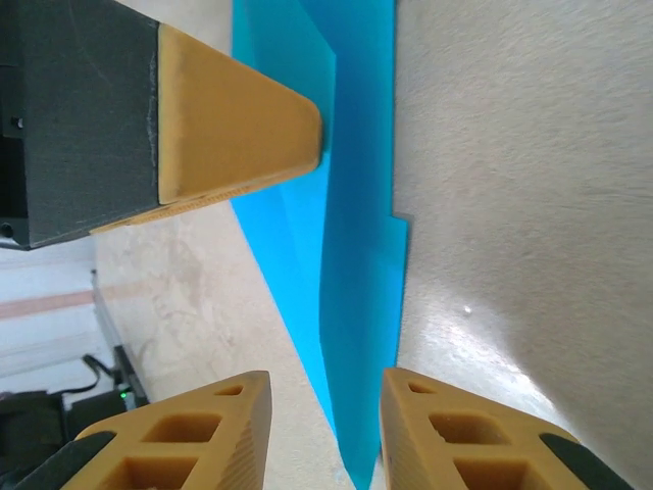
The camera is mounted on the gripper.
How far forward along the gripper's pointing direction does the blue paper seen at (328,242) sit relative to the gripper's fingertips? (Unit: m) 0.047 metres or so.
